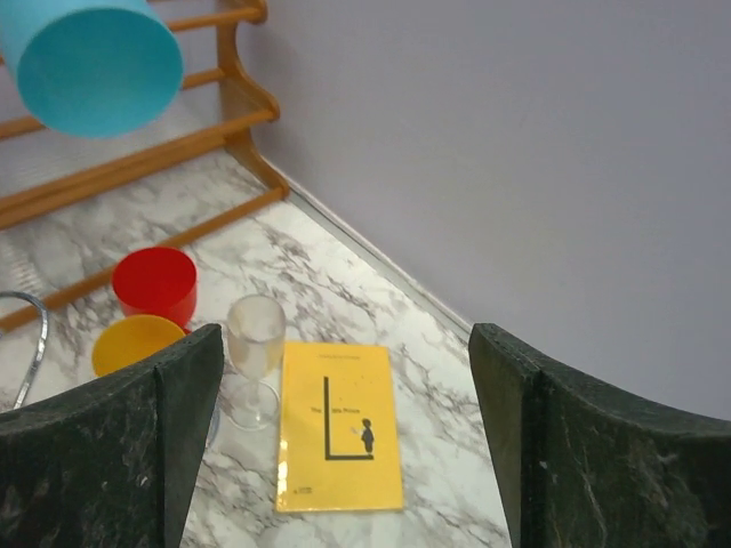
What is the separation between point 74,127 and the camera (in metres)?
0.253

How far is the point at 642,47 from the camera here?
15.96 inches

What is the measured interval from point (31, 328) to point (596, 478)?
2.263 ft

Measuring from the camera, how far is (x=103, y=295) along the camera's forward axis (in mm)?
624

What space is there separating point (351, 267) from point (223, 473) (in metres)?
0.365

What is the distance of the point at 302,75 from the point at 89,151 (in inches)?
15.37

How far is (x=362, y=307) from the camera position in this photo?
2.321 ft

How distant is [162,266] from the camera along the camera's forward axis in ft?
1.584

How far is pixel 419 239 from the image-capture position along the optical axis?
71.8 cm

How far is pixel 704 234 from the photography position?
0.453 m

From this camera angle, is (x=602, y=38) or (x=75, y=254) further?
(x=75, y=254)

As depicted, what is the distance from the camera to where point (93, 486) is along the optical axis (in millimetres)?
76

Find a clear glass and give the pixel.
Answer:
[254,354]

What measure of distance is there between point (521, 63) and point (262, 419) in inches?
20.24

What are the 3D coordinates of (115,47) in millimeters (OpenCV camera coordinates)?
(-138, -126, 244)

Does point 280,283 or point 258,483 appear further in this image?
point 280,283

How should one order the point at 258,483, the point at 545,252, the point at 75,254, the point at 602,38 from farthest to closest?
the point at 75,254 > the point at 545,252 > the point at 258,483 > the point at 602,38

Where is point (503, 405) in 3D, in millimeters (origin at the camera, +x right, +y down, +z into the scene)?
(35, 34, 116)
